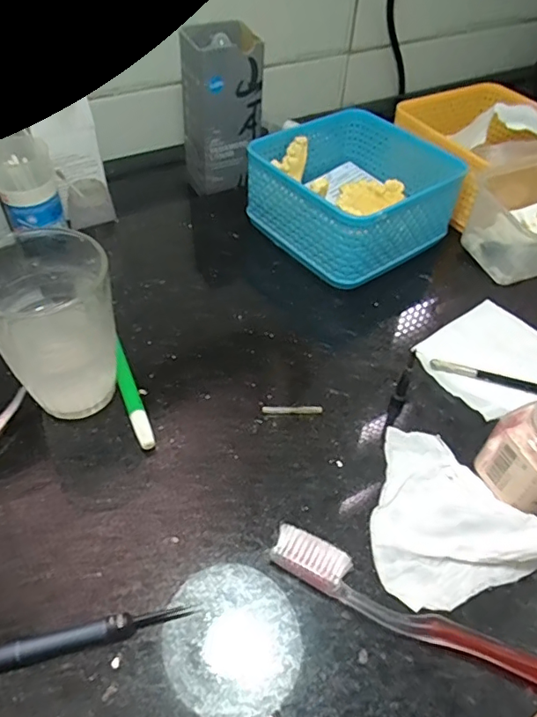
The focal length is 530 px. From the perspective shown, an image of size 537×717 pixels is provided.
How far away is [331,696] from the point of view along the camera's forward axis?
0.222 m

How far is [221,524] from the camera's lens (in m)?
0.270

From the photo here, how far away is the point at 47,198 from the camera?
16.24 inches

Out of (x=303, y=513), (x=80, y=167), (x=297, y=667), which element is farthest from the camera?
(x=80, y=167)

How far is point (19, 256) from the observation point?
0.279 meters

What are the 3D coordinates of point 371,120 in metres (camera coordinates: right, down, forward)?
(0.087, -0.202, 0.449)

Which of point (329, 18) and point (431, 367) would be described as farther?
point (329, 18)

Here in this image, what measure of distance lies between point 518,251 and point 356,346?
0.170 meters

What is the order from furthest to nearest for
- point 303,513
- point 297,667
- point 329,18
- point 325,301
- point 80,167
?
point 329,18
point 80,167
point 325,301
point 303,513
point 297,667

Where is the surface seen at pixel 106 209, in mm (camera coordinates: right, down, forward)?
(-137, -126, 448)

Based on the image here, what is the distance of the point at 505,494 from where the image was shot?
0.273m

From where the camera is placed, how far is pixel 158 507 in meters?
0.275

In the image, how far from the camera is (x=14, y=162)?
407 millimetres

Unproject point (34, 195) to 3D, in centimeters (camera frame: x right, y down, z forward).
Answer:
(-18.0, -12.6, 40.8)

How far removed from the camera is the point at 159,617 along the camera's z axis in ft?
0.784

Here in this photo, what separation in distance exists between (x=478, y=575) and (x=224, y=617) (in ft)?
0.407

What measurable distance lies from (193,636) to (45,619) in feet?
0.218

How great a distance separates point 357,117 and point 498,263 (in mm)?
175

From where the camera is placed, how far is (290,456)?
0.298m

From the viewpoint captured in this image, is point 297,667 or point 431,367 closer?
point 297,667

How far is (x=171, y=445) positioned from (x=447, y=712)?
18.1cm

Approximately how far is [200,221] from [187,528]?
0.272 metres

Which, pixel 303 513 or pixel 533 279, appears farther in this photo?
pixel 533 279
